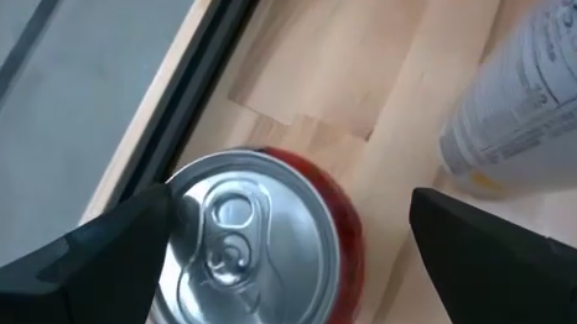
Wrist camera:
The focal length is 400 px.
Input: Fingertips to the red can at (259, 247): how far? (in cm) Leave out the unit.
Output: 1.8
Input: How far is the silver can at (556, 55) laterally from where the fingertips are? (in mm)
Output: right 55
